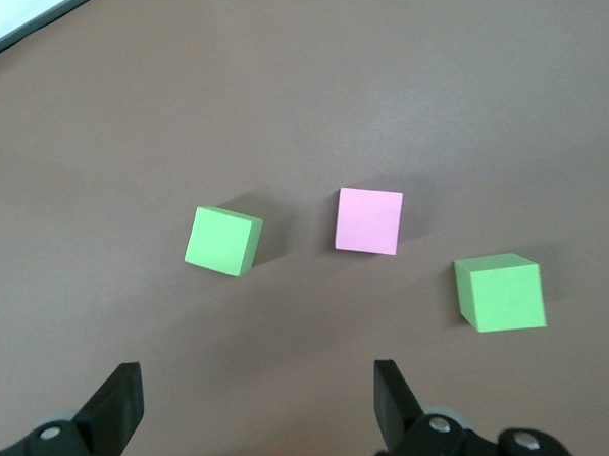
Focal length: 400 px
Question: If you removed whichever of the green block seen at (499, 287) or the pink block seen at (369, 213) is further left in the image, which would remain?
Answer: the green block

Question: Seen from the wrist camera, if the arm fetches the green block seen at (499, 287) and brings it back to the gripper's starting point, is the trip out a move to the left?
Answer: no

